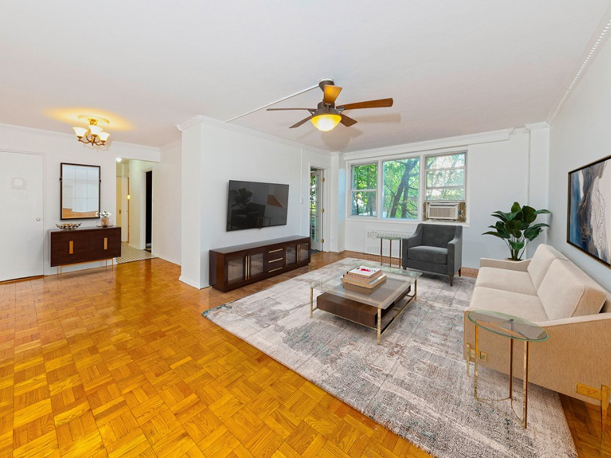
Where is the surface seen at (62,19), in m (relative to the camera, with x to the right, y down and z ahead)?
(-1.72, -1.48, 1.77)

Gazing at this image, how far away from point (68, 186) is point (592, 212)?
7.23 meters

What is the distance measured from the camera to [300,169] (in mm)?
5798

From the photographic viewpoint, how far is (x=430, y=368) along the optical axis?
2145 millimetres

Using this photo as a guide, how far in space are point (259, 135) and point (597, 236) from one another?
4.39 m

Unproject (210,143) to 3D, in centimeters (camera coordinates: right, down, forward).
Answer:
(-146, -131, 393)

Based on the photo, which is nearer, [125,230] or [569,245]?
[569,245]

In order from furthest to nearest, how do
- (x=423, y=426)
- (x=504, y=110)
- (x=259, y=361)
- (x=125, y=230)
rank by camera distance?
(x=125, y=230), (x=504, y=110), (x=259, y=361), (x=423, y=426)

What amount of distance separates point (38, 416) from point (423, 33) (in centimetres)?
372

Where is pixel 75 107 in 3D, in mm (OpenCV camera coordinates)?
(-3061, -1610, 3327)

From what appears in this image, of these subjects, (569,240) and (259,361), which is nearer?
(259,361)

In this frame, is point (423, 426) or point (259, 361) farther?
point (259, 361)

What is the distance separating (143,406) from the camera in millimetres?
1664

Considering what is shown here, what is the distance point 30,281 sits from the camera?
160 inches

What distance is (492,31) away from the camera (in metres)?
2.08

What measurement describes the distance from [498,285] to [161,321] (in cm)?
370

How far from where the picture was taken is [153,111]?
3515 mm

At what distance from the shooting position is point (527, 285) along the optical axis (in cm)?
293

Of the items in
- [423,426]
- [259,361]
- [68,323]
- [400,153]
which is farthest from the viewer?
[400,153]

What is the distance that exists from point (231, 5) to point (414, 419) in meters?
2.88

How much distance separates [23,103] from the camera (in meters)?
3.15

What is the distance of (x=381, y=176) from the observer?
20.9 feet

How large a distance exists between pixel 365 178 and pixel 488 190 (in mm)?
2594
